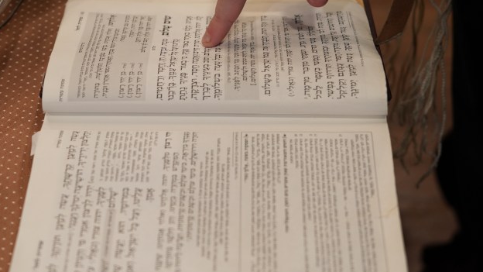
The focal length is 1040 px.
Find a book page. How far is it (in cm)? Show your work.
Location: (217, 75)
Endpoints: (52, 56), (381, 63)
Apparent size = sqrt((381 - 52)^2 + (63 - 56)^2) = 329 px
Physical size: about 21.3 cm
Depth = focal length * physical size / apparent size = 1040 * 21.3 / 329 = 67.3 cm
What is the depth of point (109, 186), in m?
0.616
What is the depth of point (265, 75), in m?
0.660
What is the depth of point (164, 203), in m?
0.609
